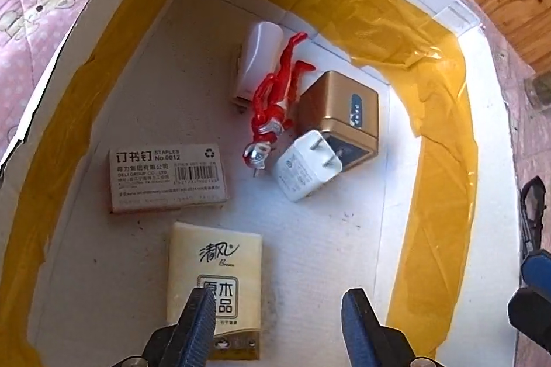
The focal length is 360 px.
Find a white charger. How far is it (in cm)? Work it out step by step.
Location: (309, 165)
Endpoints: (290, 146), (320, 187)
Span in the image = sqrt((320 - 290)^2 + (187 - 146)^2) = 51 px
Physical span: about 3.2 cm
Distance = focal length * physical span / span in the image = 360 * 3.2 / 51 = 22.6 cm
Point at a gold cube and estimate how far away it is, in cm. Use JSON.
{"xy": [341, 118], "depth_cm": 22.8}
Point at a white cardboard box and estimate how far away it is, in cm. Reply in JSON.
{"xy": [496, 227], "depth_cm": 17.6}
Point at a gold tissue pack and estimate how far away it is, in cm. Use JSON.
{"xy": [215, 267], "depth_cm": 19.1}
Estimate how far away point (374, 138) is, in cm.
23.7
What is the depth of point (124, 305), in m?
0.188
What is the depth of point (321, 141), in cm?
21.9
